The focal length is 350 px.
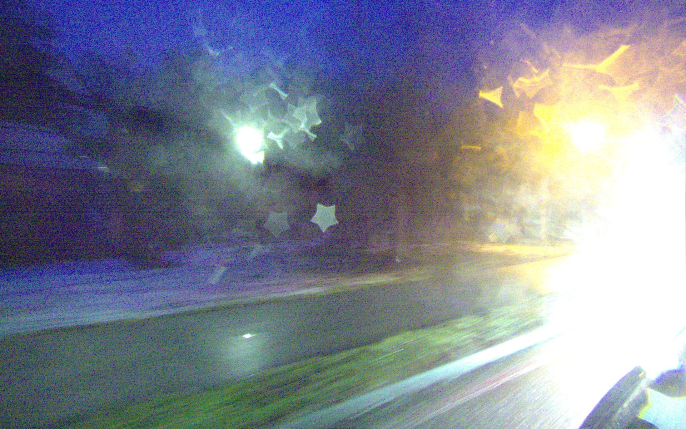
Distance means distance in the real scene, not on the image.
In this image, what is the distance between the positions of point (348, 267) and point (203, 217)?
9668 millimetres

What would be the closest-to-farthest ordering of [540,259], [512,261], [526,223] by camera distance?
1. [512,261]
2. [540,259]
3. [526,223]

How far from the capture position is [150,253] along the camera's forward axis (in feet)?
49.1

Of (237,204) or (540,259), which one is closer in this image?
(540,259)

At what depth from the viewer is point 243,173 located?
20.1m

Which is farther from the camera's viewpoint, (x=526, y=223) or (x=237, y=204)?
(x=526, y=223)

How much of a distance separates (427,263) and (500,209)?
15.3m

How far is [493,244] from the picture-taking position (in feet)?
57.8

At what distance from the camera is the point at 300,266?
33.5 ft

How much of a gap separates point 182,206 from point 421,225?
12331mm

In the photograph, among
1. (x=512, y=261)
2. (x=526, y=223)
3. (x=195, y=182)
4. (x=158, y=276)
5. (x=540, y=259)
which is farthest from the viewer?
(x=526, y=223)

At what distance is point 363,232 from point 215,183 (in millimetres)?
8790

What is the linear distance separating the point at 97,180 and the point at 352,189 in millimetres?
13268

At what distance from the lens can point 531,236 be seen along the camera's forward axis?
2095 centimetres

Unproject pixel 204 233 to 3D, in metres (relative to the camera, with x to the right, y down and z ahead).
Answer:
(-6.14, 1.02, 16.28)

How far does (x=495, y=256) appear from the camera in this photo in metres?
11.7

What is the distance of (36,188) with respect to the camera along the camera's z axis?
15880 millimetres

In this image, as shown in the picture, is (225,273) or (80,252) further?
(80,252)

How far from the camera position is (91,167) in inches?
699

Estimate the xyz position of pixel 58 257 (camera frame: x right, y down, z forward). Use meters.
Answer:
(-12.66, 2.03, 16.02)

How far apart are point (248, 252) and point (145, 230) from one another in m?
5.18

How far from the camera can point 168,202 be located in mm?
18197

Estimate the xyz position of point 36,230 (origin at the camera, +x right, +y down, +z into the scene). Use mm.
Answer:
(-13345, 842, 15667)
